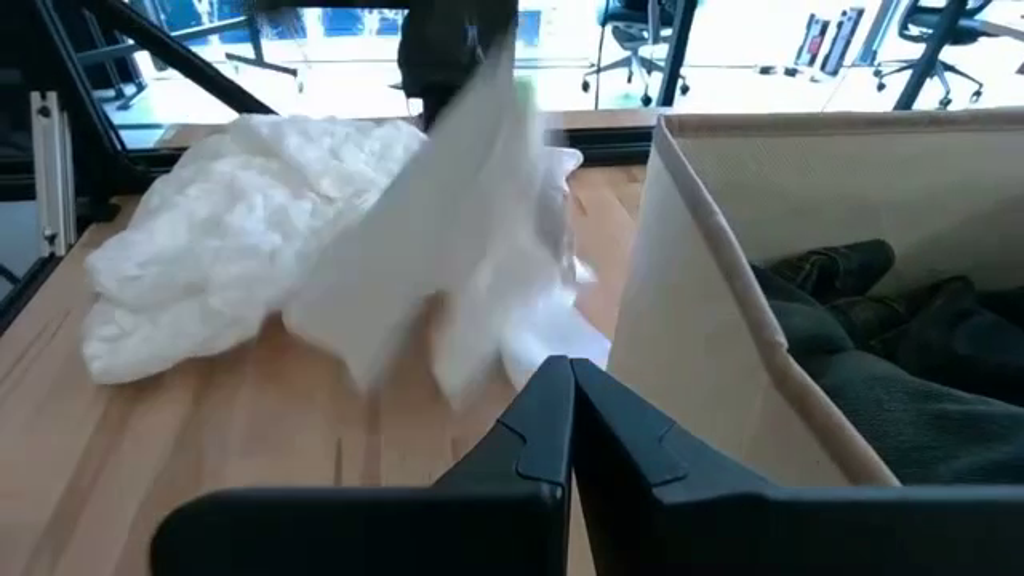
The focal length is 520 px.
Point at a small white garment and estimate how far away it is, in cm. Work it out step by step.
Pixel: (282, 178)
Edges: (95, 380), (330, 118)
Apparent span = sqrt((330 - 95)^2 + (380 - 118)^2) = 352 px
Real span ≈ 27.0 cm
Distance = focal length * real span / apparent span = 520 * 27.0 / 352 = 39.9 cm
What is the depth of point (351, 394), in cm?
35.0
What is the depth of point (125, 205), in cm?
52.1
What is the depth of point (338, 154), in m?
0.45
